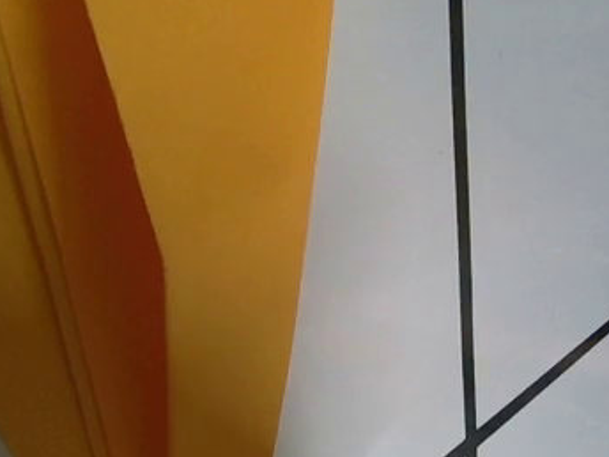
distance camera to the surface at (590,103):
15 centimeters
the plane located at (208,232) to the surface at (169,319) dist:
1 centimeter
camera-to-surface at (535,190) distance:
14 centimeters
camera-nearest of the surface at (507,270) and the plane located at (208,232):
the plane located at (208,232)
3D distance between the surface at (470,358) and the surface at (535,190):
4 centimeters
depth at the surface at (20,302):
7 centimeters
